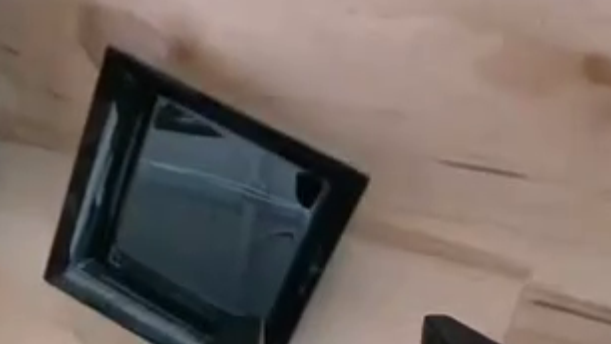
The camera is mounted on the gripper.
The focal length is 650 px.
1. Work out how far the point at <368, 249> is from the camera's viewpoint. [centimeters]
It's roughly 14.8 centimeters from the lens.
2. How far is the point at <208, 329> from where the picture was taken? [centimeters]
The camera is 15.8 centimeters from the point at <208, 329>.
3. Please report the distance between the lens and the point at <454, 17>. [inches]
5.2 inches.
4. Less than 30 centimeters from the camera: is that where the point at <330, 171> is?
Yes.
